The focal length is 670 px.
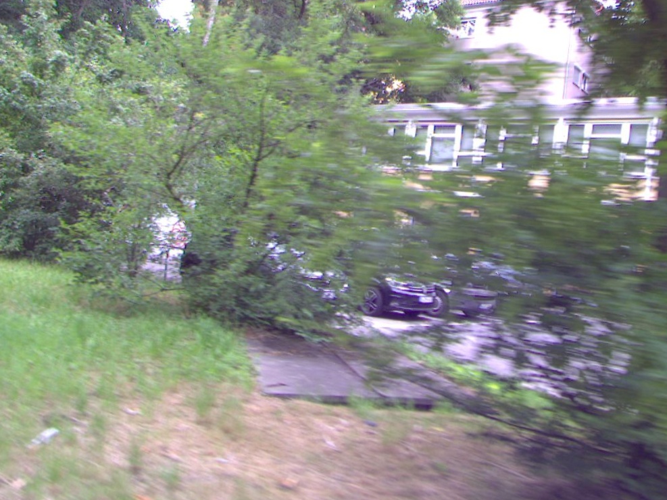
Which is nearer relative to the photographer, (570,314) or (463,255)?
(463,255)

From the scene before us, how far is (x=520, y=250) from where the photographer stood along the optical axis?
2.80m

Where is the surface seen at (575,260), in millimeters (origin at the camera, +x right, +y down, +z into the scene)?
(1073, 46, 2856)

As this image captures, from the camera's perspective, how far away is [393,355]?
27.3ft

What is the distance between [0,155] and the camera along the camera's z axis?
14.5 meters

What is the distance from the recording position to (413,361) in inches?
314

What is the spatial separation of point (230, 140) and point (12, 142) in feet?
21.4

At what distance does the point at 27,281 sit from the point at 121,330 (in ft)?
12.5

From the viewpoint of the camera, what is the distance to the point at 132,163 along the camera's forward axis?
9.23m

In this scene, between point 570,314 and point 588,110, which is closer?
point 570,314

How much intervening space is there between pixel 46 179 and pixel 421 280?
40.6 ft

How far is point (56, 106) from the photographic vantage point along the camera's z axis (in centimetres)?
1323

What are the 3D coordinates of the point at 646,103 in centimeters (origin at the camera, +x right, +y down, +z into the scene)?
(273, -123, 555)

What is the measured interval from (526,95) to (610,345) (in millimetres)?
1276

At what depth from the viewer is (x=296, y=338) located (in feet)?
29.1

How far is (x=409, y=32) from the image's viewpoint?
2364 mm

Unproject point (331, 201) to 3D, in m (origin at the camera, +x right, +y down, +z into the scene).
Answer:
(0.00, -0.25, 3.61)

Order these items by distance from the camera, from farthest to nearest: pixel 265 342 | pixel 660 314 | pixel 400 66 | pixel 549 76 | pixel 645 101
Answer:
pixel 265 342 → pixel 645 101 → pixel 400 66 → pixel 660 314 → pixel 549 76

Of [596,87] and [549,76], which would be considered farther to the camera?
[596,87]

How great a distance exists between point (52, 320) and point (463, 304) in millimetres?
5711

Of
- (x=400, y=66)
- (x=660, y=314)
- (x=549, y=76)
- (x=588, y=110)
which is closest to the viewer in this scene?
(x=549, y=76)

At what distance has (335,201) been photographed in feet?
11.7

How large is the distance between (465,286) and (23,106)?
13451mm
